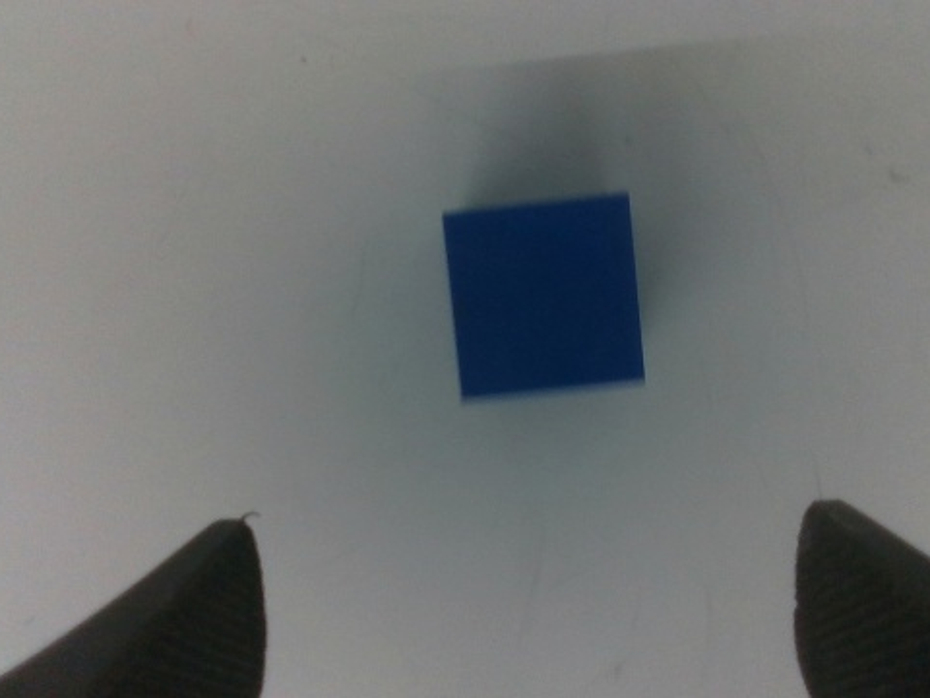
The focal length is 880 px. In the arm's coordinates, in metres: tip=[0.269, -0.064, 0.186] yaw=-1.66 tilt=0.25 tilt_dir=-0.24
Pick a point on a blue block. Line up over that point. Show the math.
Blue block: at (537, 254)
Spot straight below the gripper: (500, 411)
Gap right in the image ~ 0.010 m
Gap up in the image ~ 0.042 m
Image right, in the arm's axes = (cos(yaw), sin(yaw)) = (cos(-1.66), sin(-1.66)) = (-0.089, -0.996)
Image up, in the arm's axes = (-sin(yaw), cos(yaw)) = (0.996, -0.089)
Move = gap right * image right + gap up * image up = 0.010 * (-0.089, -0.996) + 0.042 * (0.996, -0.089) = (0.041, -0.014) m
New position = tip + move = (0.269, -0.064) + (0.041, -0.014) = (0.310, -0.078) m
Distance to move = sqrt(0.041**2 + (-0.014)**2) = 0.043 m
Lined up to begin with (within 0.02 m)? 0.043 >= 0.02, so no
